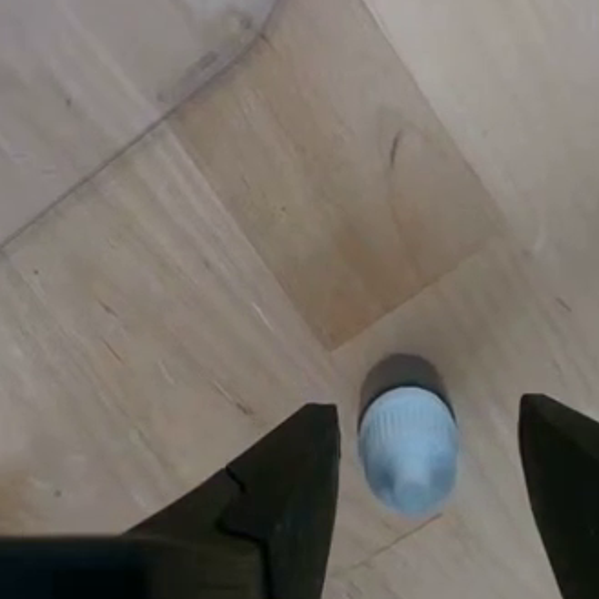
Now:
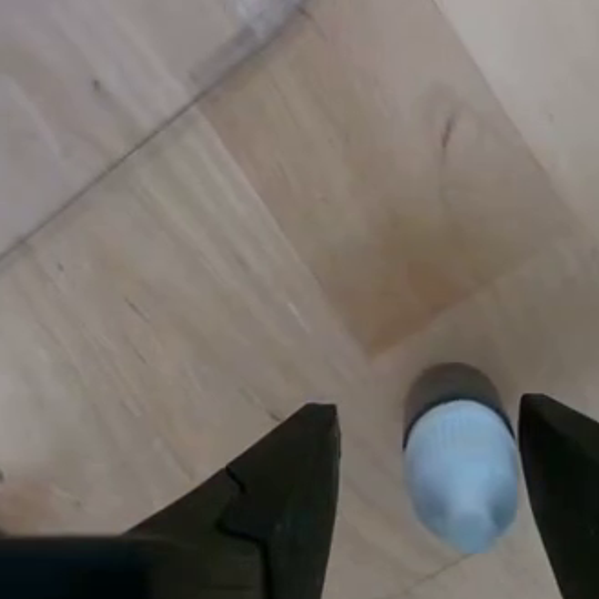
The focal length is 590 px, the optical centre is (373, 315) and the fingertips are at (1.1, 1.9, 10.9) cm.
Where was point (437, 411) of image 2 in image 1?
[387, 397]
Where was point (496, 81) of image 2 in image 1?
[436, 101]
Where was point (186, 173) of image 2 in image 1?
[155, 184]
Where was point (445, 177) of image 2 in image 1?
[393, 187]
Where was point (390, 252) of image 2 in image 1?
[344, 254]
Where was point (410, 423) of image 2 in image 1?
[364, 408]
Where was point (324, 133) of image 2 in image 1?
[284, 147]
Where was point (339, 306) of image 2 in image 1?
[299, 305]
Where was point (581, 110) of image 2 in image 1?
[511, 127]
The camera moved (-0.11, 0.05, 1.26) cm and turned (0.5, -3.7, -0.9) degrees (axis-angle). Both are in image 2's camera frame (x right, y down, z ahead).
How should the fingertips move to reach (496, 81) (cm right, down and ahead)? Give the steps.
Match in image 1: (436, 101)
Lens distortion: small
Corrected for the turn = (436, 101) rotated by (-0.5, 3.7, 0.9) degrees = (478, 106)
Shift in y = 106 - 81 = 25 px
Pixels from centre = 106 - 315 = -209 px
Depth = (focal length * move down - pixels from centre * move ahead) / shift = (590 * 0.05 - (-209) * 1.26) / 25 = (29.5 - (-263.34)) / 25 = 292.84 / 25 = 11.7 cm
Right of the camera = (x - centre x) * depth / focal length = (496 - 373) * 11.7 / 590 = 2.4 cm
Down from the camera = (y - centre y) * depth / focal length = (81 - 315) * 11.7 / 590 = -4.6 cm
Offset = (right, down, depth) - fingertips = (2.4, -4.6, 11.7) - (1.1, 1.9, 10.9) = (1.3, -6.5, 0.8) cm
Between the fingers? no
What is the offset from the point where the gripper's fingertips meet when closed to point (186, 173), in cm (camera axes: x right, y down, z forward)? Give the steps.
Match in image 1: (155, 184)
Lens distortion: small
Corrected for the turn = (155, 184) rotated by (-0.5, 3.7, 0.9) degrees = (200, 189)
Shift in y = 189 - 173 = 16 px
Pixels from centre = 189 - 315 = -126 px
Depth = (focal length * move down - pixels from centre * move ahead) / shift = (590 * 0.05 - (-126) * 1.26) / 16 = (29.5 - (-158.76)) / 16 = 188.26 / 16 = 11.8 cm
Right of the camera = (x - centre x) * depth / focal length = (186 - 373) * 11.8 / 590 = -3.7 cm
Down from the camera = (y - centre y) * depth / focal length = (173 - 315) * 11.8 / 590 = -2.8 cm
Offset = (right, down, depth) - fingertips = (-3.7, -2.8, 11.8) - (1.1, 1.9, 10.9) = (-4.8, -4.7, 0.9) cm
Between the fingers? no
